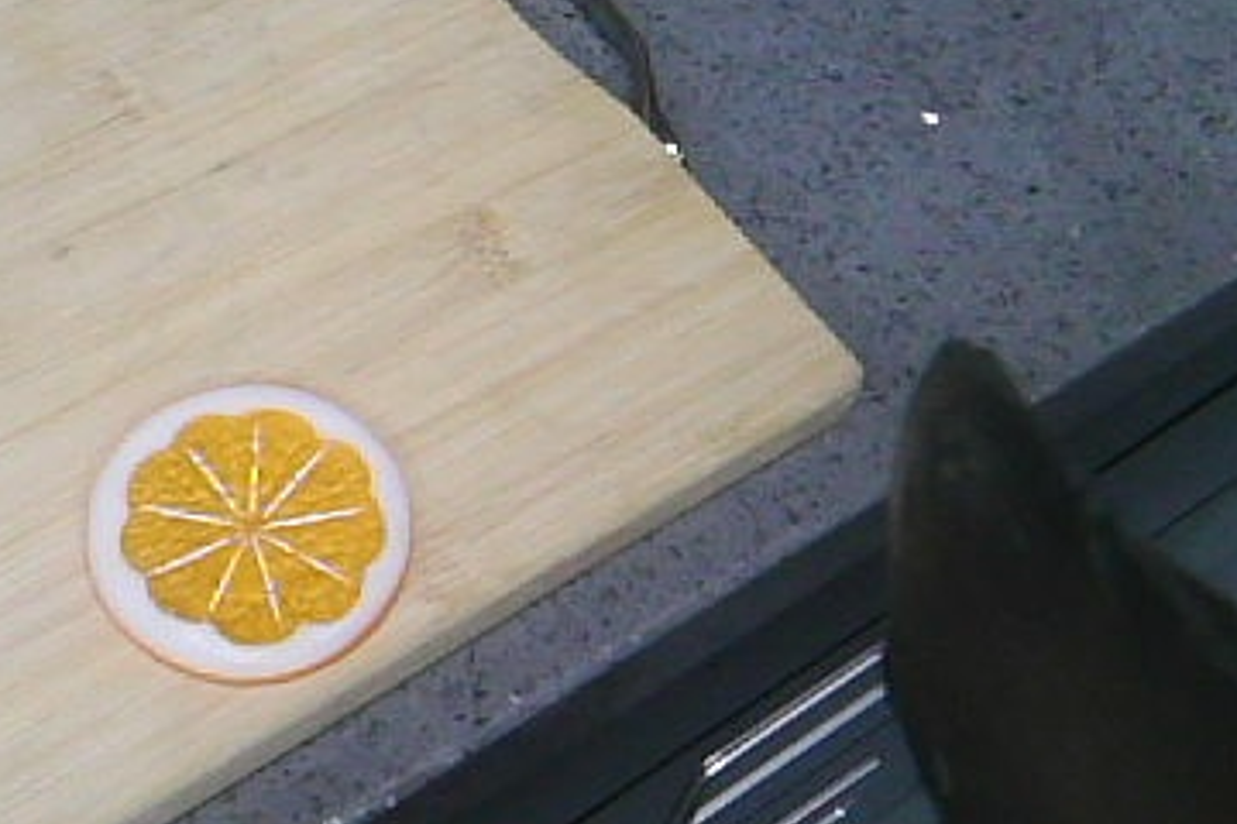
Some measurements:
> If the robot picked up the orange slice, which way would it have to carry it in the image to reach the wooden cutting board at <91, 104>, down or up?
Up
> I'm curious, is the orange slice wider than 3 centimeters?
Yep
